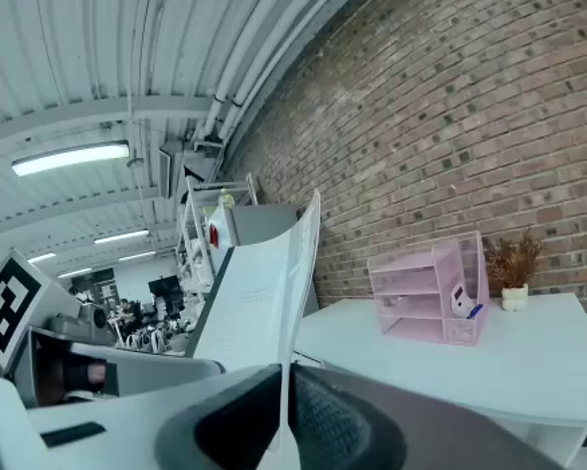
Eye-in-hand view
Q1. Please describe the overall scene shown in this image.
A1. The image shows an indoor workspace with a brick wall on the right and a white, ribbed ceiling fitted with pipes and bright strip lights. In the foreground, dark gripper fingers hold a pale sheet, while a white table to the right supports a pink desktop organizer and a small pot of brown dried foliage. Shelving and a cluttered work area are visible in the background.

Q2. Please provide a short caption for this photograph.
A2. A gripper holds a sheet of paper in a workspace with a brick wall.

Q3. What's the depth of the organizer seen at (x=433, y=285) in this frame? A rough figure will do.
A3. 525 mm

Q4. Give me the direct distance from the organizer seen at (x=433, y=285) to the point seen at (x=255, y=288). A rough figure will do.
A4. 588 mm

Q5. Which of the spot at (x=418, y=366) and the point seen at (x=255, y=288) is at the greater distance from the camera?
A5. the spot at (x=418, y=366)

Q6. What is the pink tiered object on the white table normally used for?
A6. Storing and sorting papers and stationery.

